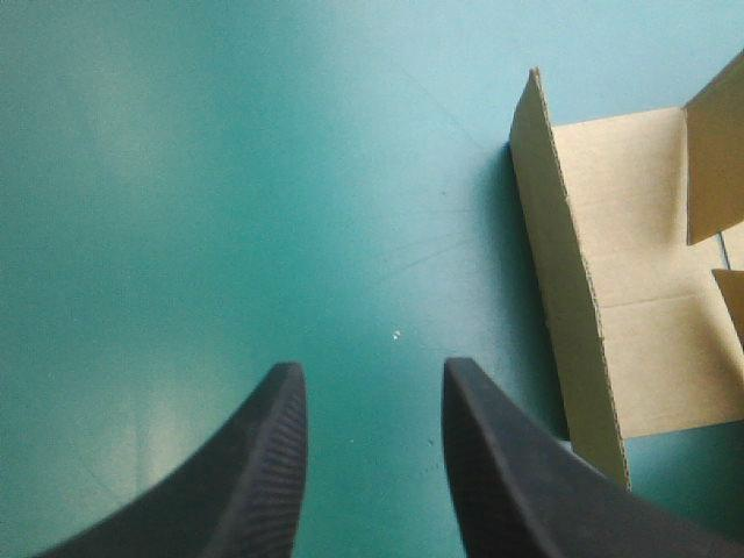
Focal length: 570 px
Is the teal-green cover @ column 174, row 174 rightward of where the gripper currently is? no
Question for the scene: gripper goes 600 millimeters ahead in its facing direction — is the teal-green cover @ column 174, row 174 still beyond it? no
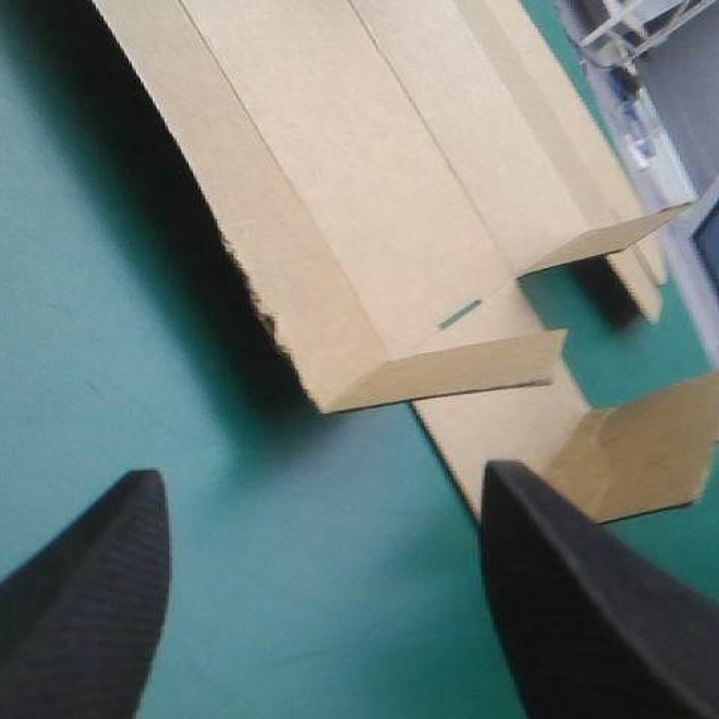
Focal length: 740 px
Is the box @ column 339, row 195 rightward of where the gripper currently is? yes
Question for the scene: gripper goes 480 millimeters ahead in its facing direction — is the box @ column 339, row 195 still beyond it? no
